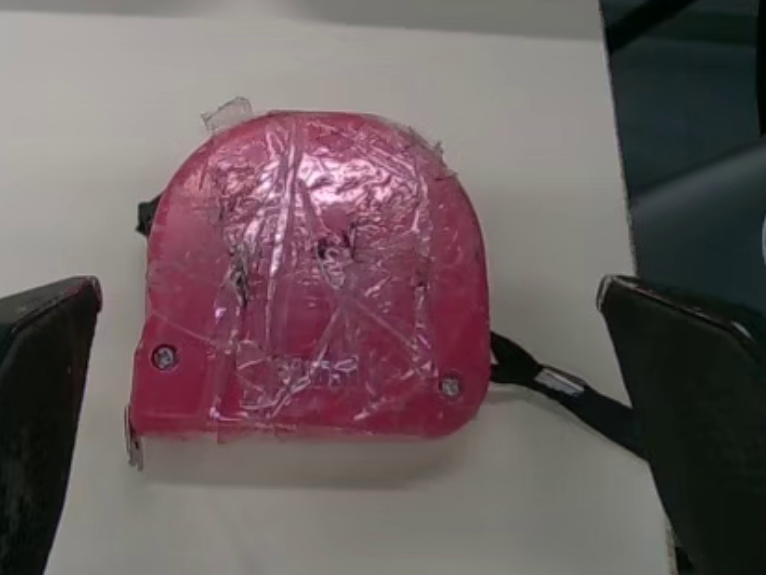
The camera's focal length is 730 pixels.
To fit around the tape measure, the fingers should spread 2.2 inches.
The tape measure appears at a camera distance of 4.8 inches.
